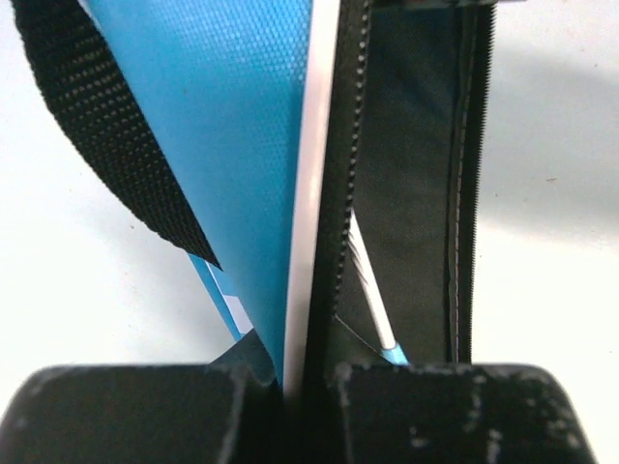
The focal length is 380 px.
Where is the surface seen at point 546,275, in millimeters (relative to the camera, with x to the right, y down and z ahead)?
(147, 24, 236)

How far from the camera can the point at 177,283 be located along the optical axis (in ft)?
0.92

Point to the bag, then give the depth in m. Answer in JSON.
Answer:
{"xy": [233, 145], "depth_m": 0.075}

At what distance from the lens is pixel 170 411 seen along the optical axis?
1.25 inches

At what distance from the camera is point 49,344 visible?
295 millimetres

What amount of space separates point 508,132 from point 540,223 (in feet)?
0.20

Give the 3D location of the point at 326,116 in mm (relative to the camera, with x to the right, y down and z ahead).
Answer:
(2, -22, 68)

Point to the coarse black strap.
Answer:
(107,145)

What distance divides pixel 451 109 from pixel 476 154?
0.103 feet

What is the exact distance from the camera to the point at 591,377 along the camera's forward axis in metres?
0.24

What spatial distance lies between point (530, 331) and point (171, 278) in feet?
0.82

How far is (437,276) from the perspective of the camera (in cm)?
23.1

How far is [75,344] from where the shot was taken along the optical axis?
0.29 metres

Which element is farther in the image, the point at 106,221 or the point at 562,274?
the point at 106,221

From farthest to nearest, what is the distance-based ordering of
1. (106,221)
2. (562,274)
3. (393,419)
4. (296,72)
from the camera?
1. (106,221)
2. (562,274)
3. (296,72)
4. (393,419)

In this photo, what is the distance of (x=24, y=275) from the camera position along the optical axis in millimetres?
292

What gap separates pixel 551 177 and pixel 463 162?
5.6 cm

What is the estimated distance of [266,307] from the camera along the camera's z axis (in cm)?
8.0

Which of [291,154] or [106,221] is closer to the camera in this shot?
[291,154]
